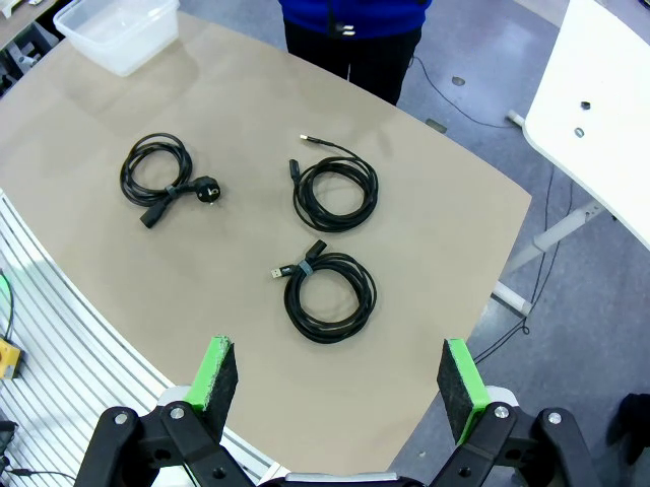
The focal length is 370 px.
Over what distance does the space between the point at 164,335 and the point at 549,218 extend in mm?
1818

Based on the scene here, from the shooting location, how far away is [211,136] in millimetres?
602

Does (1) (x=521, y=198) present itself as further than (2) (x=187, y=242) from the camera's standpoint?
Yes

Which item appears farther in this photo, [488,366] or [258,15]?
[258,15]

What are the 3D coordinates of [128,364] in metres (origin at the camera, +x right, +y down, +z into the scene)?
(-0.372, 0.211, 0.601)

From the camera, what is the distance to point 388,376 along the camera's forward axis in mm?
489

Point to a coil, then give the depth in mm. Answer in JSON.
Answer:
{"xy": [334, 188], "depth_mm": 580}

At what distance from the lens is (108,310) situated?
1.616 feet

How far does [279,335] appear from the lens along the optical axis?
19.66 inches

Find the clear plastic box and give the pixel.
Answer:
(122,30)

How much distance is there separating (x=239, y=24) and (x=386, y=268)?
2.177 meters

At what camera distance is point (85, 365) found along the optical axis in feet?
1.940

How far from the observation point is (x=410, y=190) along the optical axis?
1.927 feet

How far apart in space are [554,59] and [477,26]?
176.3 centimetres

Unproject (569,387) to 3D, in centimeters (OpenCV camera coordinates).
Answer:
(111.9, 61.8, 134.4)

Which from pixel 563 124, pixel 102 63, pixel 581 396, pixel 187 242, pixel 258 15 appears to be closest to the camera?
pixel 187 242

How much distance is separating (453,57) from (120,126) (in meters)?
2.054

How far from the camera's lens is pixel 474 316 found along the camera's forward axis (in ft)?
1.717

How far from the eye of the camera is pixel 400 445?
0.456 metres
